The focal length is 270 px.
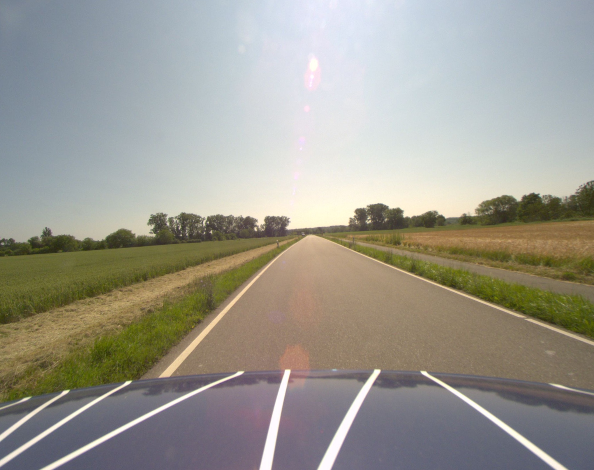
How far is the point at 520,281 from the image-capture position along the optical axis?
9.07 meters

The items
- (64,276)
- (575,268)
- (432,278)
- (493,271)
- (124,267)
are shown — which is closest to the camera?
(432,278)

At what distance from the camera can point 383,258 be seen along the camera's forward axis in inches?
557

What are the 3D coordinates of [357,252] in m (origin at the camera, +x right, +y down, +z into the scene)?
(4.48, 1.30, 19.93)

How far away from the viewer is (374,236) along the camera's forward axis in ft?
120

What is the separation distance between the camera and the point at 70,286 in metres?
11.2

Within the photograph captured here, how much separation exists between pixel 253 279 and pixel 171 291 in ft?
13.2

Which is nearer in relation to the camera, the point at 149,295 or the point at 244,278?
the point at 244,278

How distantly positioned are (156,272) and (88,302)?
5.45 meters

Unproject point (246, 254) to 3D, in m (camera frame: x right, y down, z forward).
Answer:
(-6.27, 2.35, 32.17)

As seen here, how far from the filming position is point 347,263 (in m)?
13.6

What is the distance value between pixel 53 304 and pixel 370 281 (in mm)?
11490

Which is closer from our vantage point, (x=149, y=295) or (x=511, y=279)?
(x=511, y=279)

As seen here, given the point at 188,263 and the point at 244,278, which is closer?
the point at 244,278

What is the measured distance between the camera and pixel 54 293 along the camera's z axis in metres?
9.82

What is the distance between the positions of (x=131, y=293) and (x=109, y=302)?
4.39 feet

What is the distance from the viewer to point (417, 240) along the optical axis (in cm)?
2604

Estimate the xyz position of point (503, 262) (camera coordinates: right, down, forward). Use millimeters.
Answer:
(9162, 1234, 12102)

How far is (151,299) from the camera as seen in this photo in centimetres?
977

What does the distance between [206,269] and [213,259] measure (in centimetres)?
587

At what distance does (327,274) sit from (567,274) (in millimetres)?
7887

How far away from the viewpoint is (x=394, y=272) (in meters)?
10.7

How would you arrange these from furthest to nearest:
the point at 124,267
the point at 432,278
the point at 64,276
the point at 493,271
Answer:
the point at 124,267, the point at 64,276, the point at 493,271, the point at 432,278
